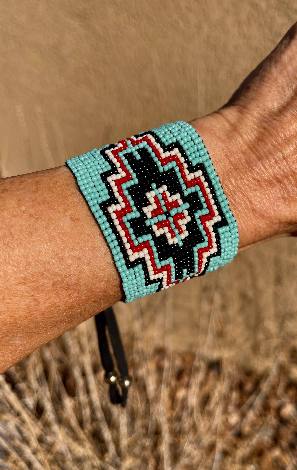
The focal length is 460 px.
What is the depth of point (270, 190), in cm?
18.8
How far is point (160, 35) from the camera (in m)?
0.280
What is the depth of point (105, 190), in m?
0.156
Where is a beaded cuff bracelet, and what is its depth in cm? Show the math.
Position in the image: (159, 206)
Endpoints: (124, 140), (194, 276)
Apparent size = √((194 - 124)² + (276 - 140)²) = 153 px
Physical size ≈ 5.3 cm
Distance from the camera = focal length × physical size / apparent size = 460 × 5.3 / 153 = 15.9 cm
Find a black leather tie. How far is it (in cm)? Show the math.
Position in the image: (107, 358)
Endpoints: (103, 310), (123, 407)
Apparent size = √((123 - 103)² + (407 - 310)²) = 99 px
Physical size ≈ 4.7 cm
Distance from the camera = focal length × physical size / apparent size = 460 × 4.7 / 99 = 21.8 cm
